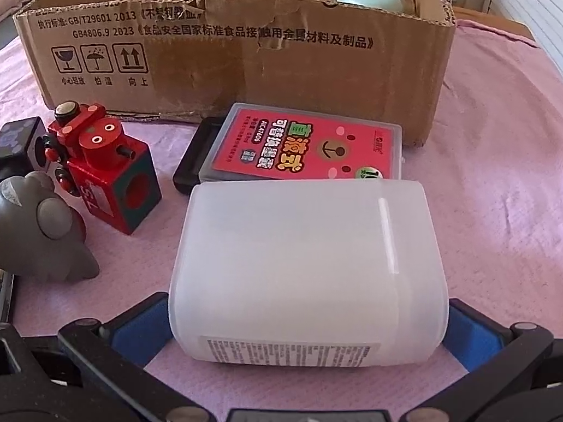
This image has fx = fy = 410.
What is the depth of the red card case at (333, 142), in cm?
19.6
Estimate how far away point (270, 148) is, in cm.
18.6
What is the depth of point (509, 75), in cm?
28.2
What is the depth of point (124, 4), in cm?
17.3
